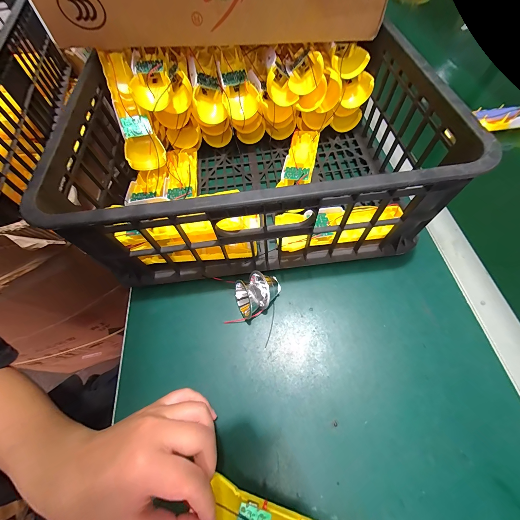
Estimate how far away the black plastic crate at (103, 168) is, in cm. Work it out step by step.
Opposite edges: (20, 201), (501, 150)
Actual span: about 62.5 cm
Apparent span = sqrt((501 - 20)^2 + (201 - 150)^2) = 484 px
Focal length: about 240 px
Distance = focal length * actual span / apparent span = 240 * 62.5 / 484 = 31.0 cm
